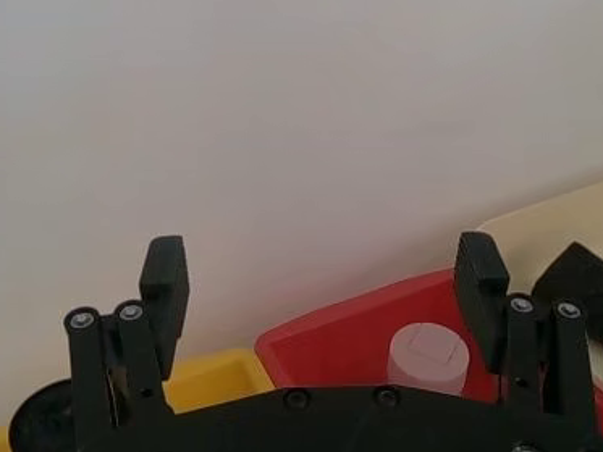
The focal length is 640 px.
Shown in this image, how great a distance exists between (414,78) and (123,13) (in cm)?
21.3

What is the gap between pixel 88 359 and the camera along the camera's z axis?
0.493 feet

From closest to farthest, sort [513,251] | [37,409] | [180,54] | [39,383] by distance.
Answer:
[37,409], [180,54], [39,383], [513,251]

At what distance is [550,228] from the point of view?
1.981 feet

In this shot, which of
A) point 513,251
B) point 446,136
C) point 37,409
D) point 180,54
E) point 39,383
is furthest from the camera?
point 513,251

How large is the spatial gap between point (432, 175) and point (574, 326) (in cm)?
37.9

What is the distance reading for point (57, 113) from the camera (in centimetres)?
35.6

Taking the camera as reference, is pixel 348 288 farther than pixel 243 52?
Yes

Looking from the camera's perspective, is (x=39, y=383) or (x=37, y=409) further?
(x=39, y=383)

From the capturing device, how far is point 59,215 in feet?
1.27

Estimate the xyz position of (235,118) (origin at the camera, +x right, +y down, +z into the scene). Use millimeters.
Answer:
(-43, -70, 409)

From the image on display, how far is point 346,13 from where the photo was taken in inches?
15.93

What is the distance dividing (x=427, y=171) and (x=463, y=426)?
1.357 ft

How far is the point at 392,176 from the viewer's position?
50.2 centimetres

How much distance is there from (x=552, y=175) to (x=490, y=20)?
0.20 meters

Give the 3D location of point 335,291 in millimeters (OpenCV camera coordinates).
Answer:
(29, 55, 539)

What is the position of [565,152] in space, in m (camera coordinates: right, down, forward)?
(0.248, -0.069, 0.589)

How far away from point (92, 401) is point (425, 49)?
0.37 metres

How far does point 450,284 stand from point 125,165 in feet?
0.88

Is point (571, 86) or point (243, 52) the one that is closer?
point (243, 52)

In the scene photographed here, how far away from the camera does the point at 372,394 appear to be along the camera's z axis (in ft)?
0.42

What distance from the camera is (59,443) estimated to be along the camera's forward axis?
0.861ft

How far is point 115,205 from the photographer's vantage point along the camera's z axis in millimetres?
402
